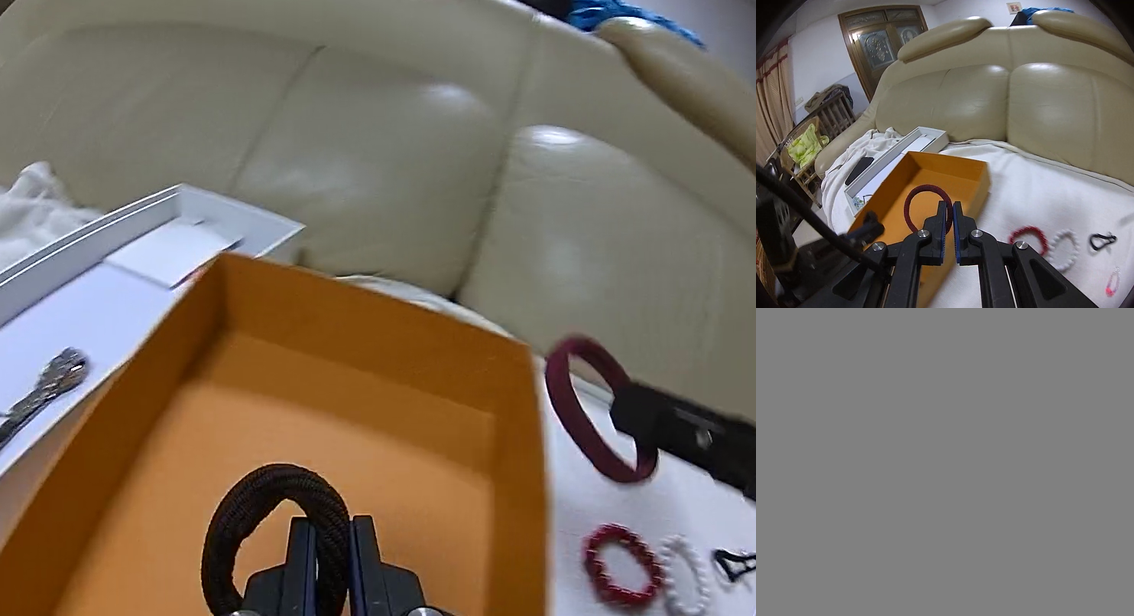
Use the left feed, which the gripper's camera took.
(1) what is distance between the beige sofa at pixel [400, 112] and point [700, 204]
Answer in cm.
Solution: approximately 35.9cm
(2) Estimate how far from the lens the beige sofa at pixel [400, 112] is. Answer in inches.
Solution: approximately 18.6in
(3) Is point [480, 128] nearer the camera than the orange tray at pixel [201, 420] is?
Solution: no
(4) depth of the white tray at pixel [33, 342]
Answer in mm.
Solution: approximately 249mm
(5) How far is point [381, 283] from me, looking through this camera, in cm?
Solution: approximately 44.0cm
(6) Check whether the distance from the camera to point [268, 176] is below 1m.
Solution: yes
